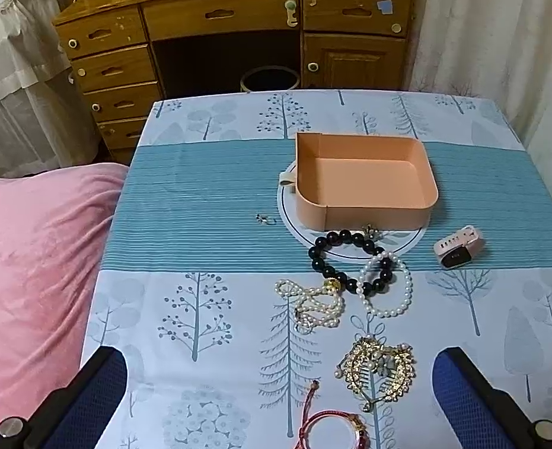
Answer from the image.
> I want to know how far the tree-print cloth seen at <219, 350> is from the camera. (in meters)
Estimated at 0.365 meters.
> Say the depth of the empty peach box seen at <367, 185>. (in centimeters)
It's roughly 48.7 centimeters from the lens.
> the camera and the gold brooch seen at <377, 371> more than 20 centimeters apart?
Yes
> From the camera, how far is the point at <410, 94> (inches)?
24.3 inches from the camera.
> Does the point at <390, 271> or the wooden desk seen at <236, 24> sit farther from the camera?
The wooden desk seen at <236, 24> is farther.
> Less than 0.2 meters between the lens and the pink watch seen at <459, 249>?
No
